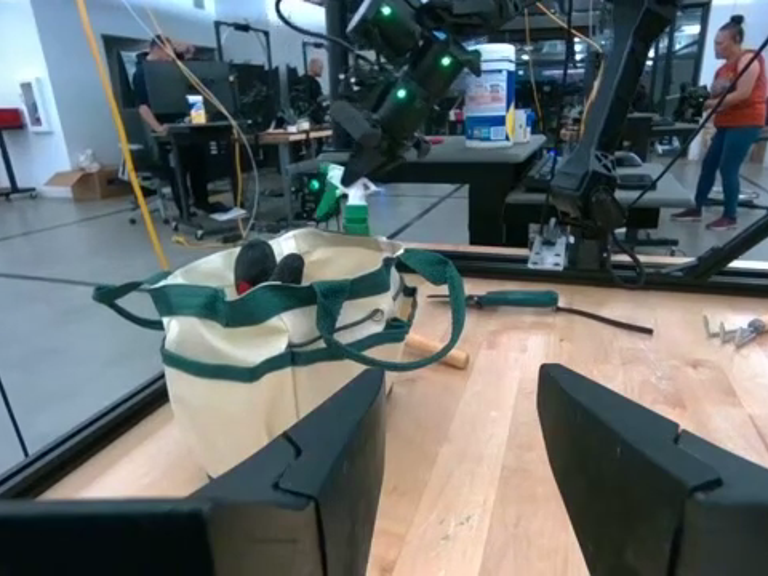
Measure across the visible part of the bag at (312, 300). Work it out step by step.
Real size ≈ 19.7 cm
Opposite edges: (165, 377), (409, 250)
Size in pixels = √((409 − 165)² + (377 − 250)²) = 275 px
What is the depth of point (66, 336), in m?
2.623
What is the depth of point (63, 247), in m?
4.112
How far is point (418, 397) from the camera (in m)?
0.457
